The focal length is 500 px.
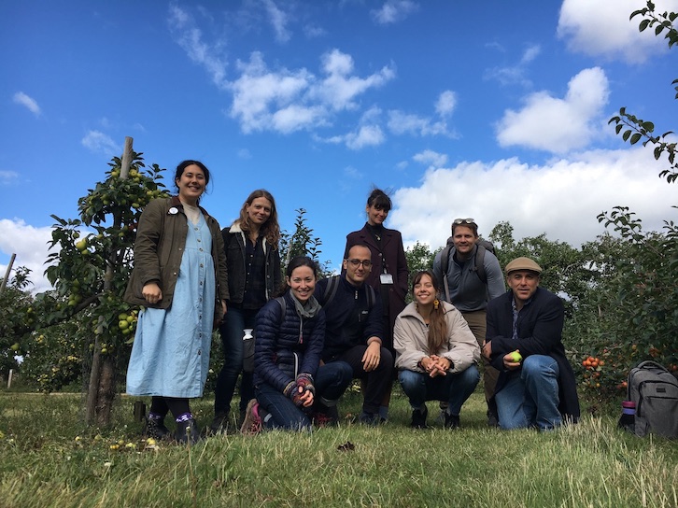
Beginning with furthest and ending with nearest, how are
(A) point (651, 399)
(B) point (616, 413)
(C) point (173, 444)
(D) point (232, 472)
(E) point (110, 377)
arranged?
(B) point (616, 413)
(E) point (110, 377)
(A) point (651, 399)
(C) point (173, 444)
(D) point (232, 472)

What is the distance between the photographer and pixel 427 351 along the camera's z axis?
448 centimetres

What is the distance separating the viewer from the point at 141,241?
11.8 feet

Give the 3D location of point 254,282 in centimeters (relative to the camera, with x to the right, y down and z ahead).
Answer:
(-73, 25, 432)

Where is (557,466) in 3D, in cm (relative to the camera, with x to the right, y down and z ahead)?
(99, 96, 227)

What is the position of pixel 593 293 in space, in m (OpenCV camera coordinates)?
(4.33, 0.68, 8.52)

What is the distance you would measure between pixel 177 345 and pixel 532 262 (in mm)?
2872

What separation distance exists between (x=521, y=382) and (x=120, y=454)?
10.6ft

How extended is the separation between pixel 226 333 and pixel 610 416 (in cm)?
463

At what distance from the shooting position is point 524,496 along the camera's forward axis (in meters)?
1.82

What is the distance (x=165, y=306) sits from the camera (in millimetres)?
3523

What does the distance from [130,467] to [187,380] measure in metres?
1.42

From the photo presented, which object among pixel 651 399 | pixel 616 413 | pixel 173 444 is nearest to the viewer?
pixel 173 444

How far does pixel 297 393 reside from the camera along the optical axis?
3.63 m

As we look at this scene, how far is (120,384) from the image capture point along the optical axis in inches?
187

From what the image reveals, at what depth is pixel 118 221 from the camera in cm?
437

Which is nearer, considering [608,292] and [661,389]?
[661,389]

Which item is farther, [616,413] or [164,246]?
[616,413]

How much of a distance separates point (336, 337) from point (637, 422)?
7.98ft

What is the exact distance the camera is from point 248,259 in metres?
4.30

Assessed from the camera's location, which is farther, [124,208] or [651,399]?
[124,208]

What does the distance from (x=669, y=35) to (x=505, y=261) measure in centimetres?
2253

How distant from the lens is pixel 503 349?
13.7 feet
